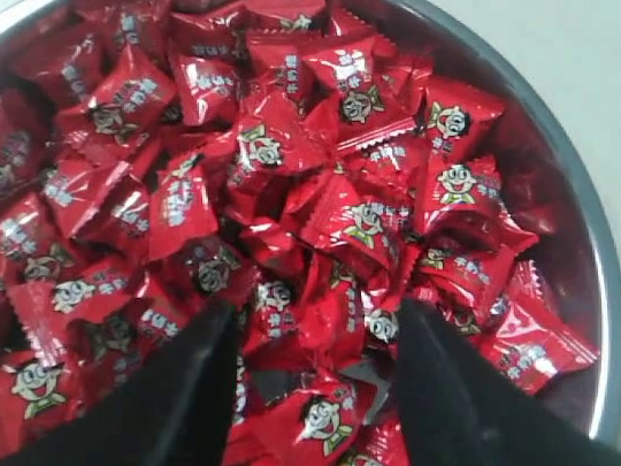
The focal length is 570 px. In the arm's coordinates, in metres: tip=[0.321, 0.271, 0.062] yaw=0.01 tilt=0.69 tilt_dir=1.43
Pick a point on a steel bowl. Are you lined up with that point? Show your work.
Steel bowl: pixel (552, 200)
Spot straight below the gripper: (289, 353)
Gap right in the image ≈ 0.092 m
Gap up in the image ≈ 0.054 m
Image right, in the arm's axes = (cos(yaw), sin(yaw)) = (cos(0.01), sin(0.01)) = (1.000, 0.010)
Image up, in the arm's axes = (-sin(yaw), cos(yaw)) = (-0.010, 1.000)
Move = gap right × image right + gap up × image up = 0.092 × (1.000, 0.010) + 0.054 × (-0.010, 1.000) = (0.091, 0.055) m
New position = tip + move = (0.321, 0.271) + (0.091, 0.055) = (0.412, 0.326) m
Distance to move = √(0.091² + 0.055²) = 0.106 m
Lined up (within 0.02 m)? 0.106 ≥ 0.02, so no
